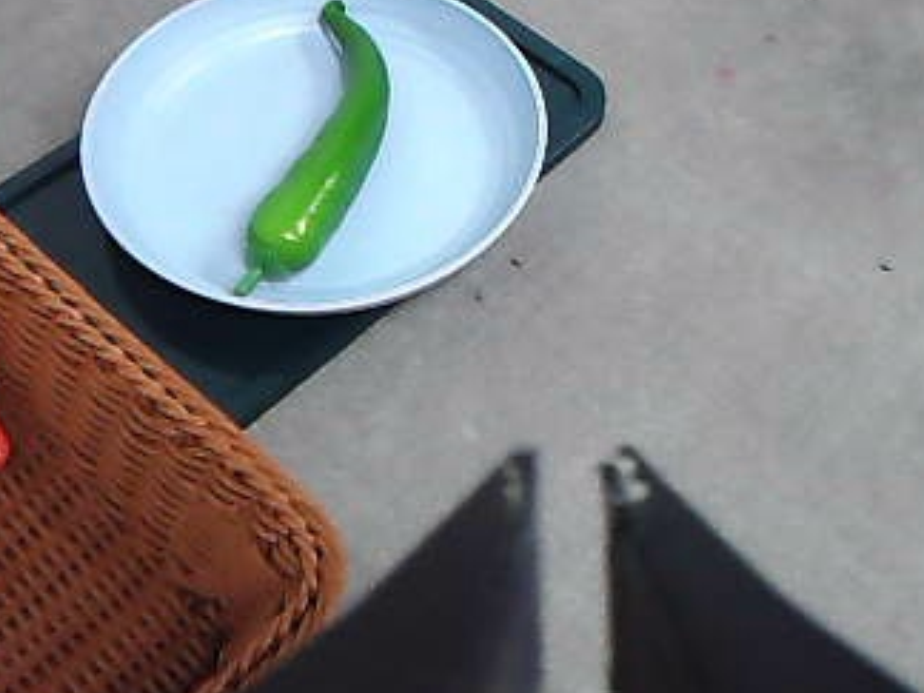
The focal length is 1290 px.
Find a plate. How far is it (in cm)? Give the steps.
Position in the image: (206, 106)
Edges: (81, 142), (543, 142)
Apparent span = 543 − 81 = 462 px
Real span ≈ 19.8 cm
Depth = focal length × real span / apparent span = 1290 × 19.8 / 462 = 55.3 cm
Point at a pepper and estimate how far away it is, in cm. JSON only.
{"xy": [298, 215], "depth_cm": 53.5}
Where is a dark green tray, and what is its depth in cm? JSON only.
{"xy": [246, 357], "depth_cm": 51.6}
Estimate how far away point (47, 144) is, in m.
0.581
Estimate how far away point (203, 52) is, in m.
0.612
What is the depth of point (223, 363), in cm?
51.4
